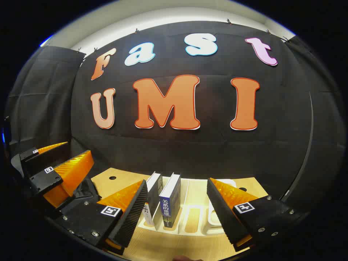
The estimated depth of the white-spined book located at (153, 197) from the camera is 12 inches.
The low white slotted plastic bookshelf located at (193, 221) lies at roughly 13 inches from the camera.
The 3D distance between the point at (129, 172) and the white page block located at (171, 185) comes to 24 inches.
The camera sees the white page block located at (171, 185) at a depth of 13 inches.
